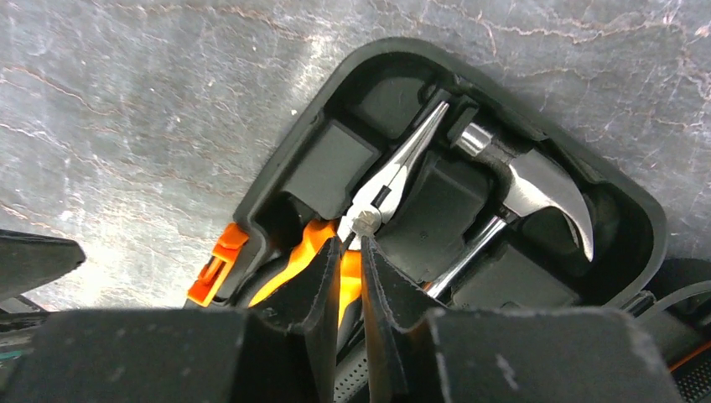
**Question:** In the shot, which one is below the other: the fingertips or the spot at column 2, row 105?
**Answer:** the fingertips

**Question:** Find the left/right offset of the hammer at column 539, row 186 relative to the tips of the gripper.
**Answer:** 73 mm to the right

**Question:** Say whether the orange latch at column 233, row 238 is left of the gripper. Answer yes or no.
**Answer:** yes

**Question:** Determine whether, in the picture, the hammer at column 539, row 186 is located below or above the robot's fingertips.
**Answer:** above

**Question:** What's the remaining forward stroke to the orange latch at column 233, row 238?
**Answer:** 7 mm

